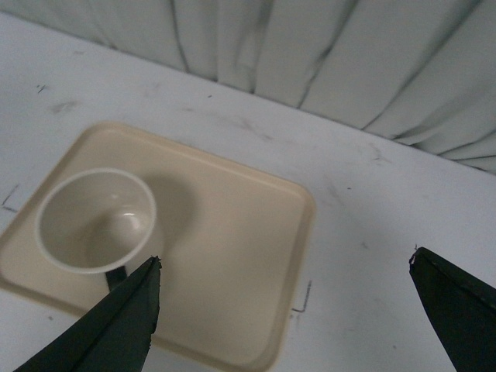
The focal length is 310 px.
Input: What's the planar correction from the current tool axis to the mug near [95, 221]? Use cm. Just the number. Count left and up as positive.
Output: (17.2, -12.4)
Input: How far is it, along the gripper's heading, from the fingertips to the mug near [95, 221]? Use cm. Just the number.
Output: 19.1
